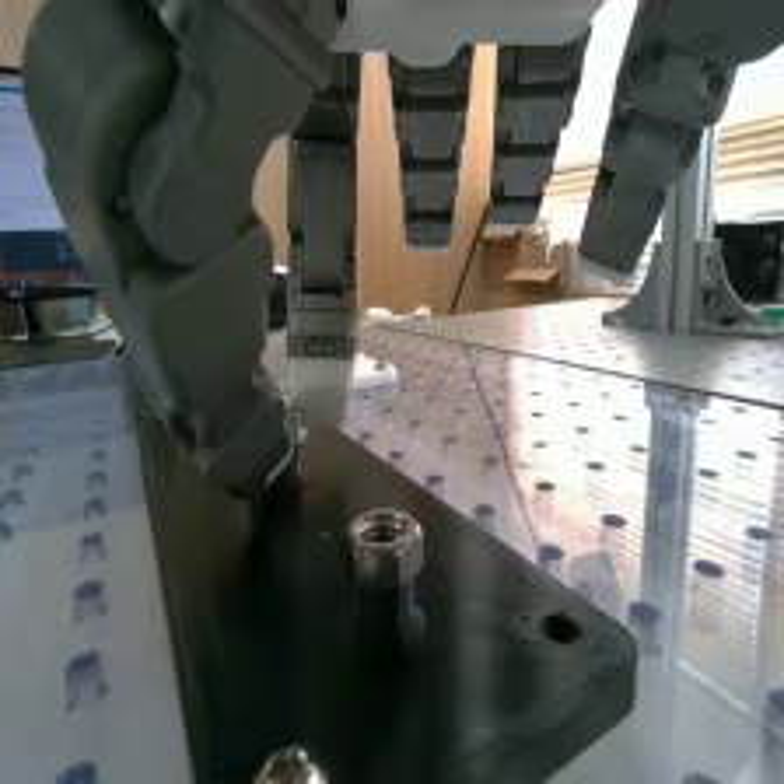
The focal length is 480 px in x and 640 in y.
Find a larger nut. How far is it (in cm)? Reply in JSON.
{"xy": [386, 544], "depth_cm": 7.8}
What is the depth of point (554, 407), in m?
0.224
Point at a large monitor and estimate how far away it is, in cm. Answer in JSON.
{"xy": [40, 260], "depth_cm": 88.8}
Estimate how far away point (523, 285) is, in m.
3.182
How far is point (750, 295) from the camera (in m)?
1.999
